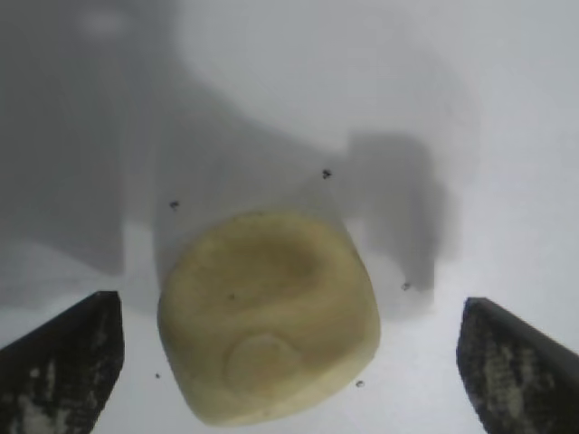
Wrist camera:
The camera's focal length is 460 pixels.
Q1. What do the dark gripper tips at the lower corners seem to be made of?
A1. Dark, textured rubber or plastic

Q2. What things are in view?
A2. A rounded yellowish object, a pale surface with a few small dark specks and soft shadows, and two dark gripper tips.

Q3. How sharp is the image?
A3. Soft and somewhat blurry

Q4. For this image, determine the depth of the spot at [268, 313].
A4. I'd say 11.2 centimeters.

